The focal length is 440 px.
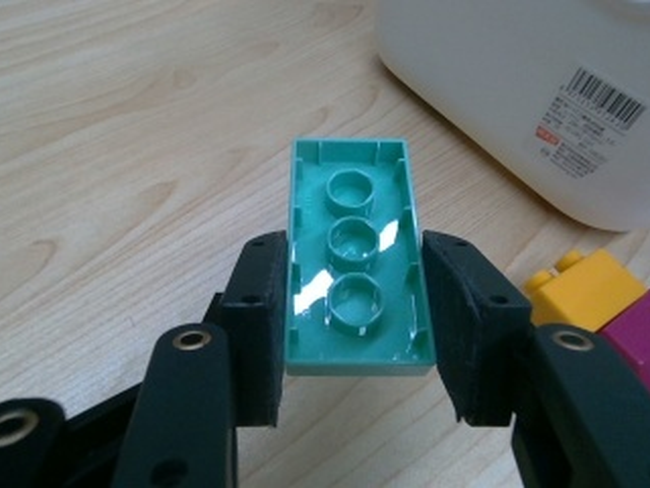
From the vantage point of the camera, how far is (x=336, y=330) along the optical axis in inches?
3.46

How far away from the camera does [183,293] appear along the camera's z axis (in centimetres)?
15.7

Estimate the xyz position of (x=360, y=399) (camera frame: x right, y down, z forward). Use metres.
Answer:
(0.011, 0.051, 0.144)

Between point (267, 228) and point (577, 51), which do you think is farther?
point (267, 228)

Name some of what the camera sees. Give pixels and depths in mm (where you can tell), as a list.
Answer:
- barcode label (588,114): 153 mm
- brick (358,257)

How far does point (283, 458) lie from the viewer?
0.132m

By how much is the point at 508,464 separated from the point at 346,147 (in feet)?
0.360

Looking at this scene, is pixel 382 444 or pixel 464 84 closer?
pixel 382 444

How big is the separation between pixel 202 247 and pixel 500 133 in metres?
0.131

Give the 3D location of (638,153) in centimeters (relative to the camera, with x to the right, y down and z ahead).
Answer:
(10.4, -3.0, 14.8)

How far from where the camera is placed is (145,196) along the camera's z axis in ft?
0.586

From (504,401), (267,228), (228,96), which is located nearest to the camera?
(504,401)

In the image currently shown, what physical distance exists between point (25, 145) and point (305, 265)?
16.2 cm

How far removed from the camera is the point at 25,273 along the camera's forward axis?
0.154 meters

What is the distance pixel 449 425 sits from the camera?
143 millimetres

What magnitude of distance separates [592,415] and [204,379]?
48 millimetres

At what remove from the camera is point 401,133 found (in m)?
0.215

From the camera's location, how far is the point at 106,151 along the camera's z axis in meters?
0.189
